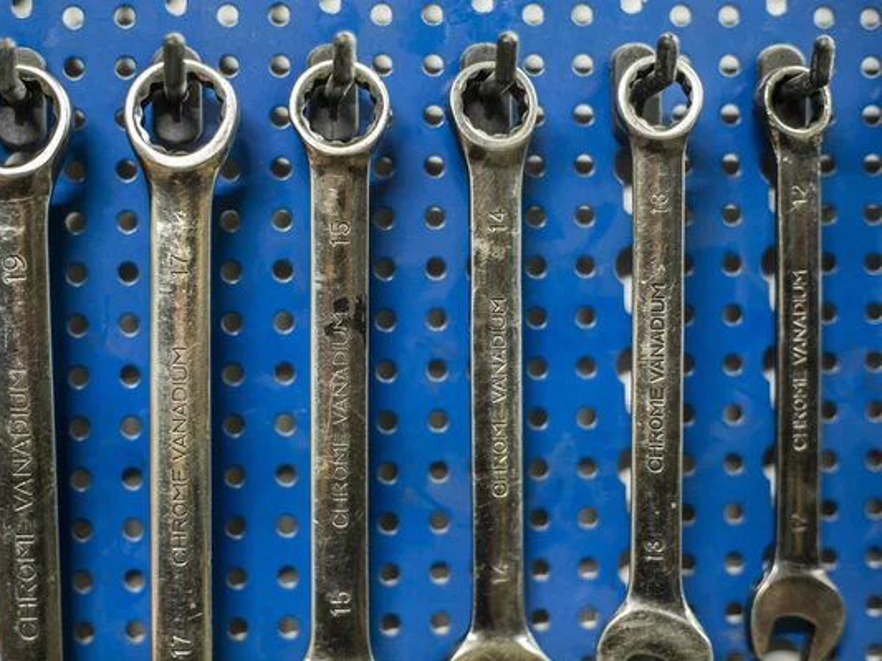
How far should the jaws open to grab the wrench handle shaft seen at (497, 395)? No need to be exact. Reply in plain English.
A grasp on the wrench handle shaft seen at (497, 395) requires a jaw opening of about 1 centimeter.
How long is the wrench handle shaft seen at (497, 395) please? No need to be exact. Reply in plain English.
In the real world, the longest dimension of the wrench handle shaft seen at (497, 395) is about 12 centimeters.
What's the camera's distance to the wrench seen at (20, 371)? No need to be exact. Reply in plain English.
Measured from the camera, the wrench seen at (20, 371) is 34 centimeters away.
